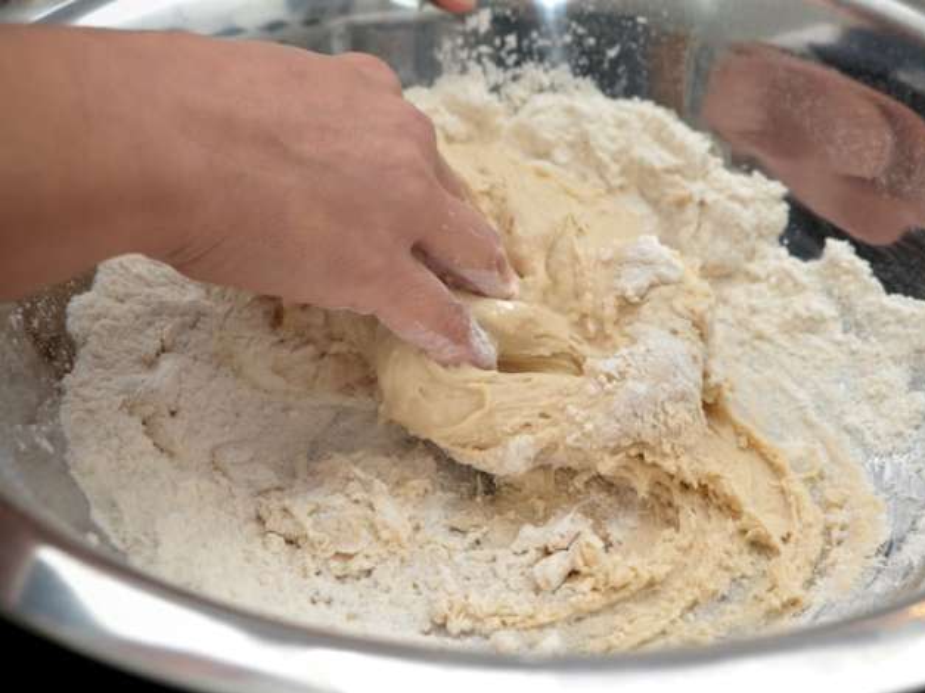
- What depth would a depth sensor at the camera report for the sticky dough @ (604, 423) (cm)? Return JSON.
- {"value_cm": 67.0}
